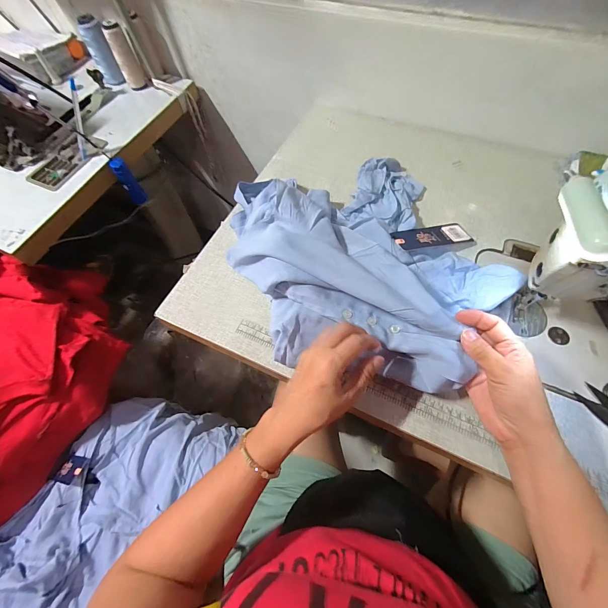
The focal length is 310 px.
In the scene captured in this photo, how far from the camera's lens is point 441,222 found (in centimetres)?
48.5

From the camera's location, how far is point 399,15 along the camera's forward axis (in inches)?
19.99

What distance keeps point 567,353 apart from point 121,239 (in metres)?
1.441

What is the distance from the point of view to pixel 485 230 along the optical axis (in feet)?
1.554

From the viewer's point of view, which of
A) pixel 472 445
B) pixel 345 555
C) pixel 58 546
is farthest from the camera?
pixel 58 546

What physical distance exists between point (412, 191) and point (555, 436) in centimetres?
38.1

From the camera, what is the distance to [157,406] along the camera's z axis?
66.7cm

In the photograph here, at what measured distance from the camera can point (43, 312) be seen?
0.563 m

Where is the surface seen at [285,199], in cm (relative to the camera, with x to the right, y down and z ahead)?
(-2.5, -13.9, 41.1)

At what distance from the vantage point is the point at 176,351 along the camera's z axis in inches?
40.01

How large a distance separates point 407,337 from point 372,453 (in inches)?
31.45

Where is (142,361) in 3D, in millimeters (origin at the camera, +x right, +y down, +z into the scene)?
(-579, 207, 1111)

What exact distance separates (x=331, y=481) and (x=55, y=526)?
47.3 centimetres

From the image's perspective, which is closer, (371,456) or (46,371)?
(46,371)

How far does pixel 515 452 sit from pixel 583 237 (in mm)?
191

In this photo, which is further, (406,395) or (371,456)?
(371,456)

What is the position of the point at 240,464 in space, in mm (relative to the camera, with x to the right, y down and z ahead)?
(-62, 156, 302)

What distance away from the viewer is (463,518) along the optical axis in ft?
1.531

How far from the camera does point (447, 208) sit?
0.496 meters

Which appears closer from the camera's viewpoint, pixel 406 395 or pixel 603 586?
pixel 603 586

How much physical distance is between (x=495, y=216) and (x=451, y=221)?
2.74 inches

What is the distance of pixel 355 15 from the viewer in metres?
0.524

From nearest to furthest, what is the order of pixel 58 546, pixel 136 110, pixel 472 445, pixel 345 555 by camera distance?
pixel 345 555
pixel 472 445
pixel 58 546
pixel 136 110
